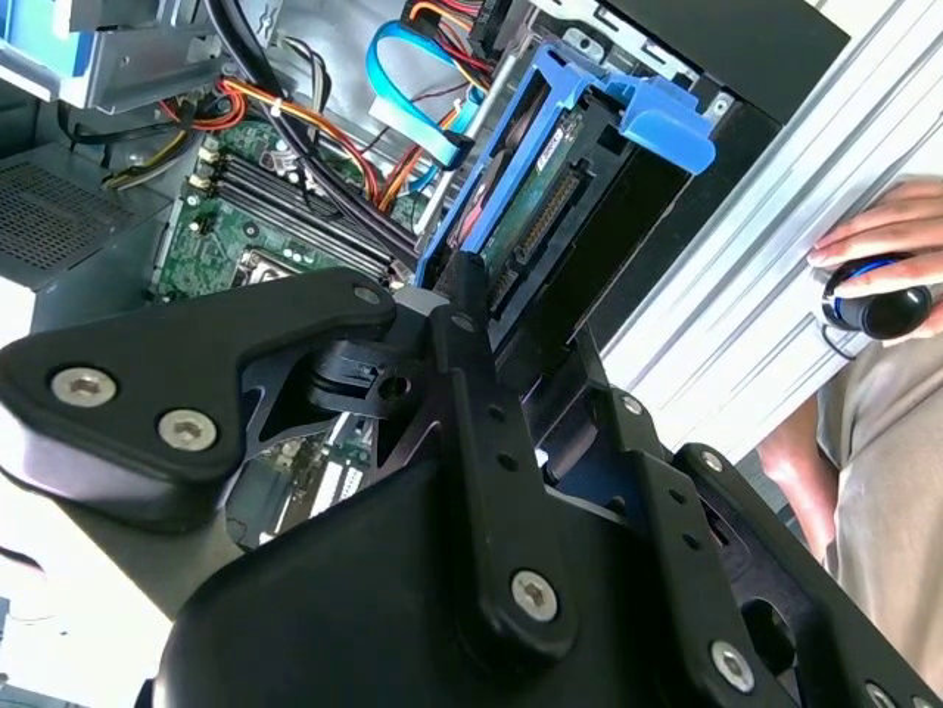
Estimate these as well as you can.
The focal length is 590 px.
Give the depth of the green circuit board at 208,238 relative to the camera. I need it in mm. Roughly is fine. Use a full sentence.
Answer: The distance between the lens and the green circuit board at 208,238 is 426 millimeters.
